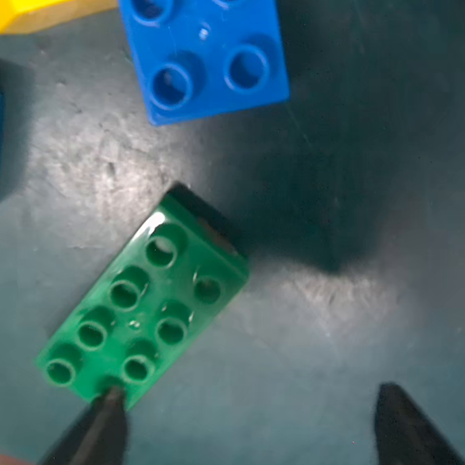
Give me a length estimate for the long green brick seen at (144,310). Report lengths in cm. 6.6 cm.
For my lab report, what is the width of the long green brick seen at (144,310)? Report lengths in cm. 3.0 cm.
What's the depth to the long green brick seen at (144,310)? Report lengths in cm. 11.4 cm.
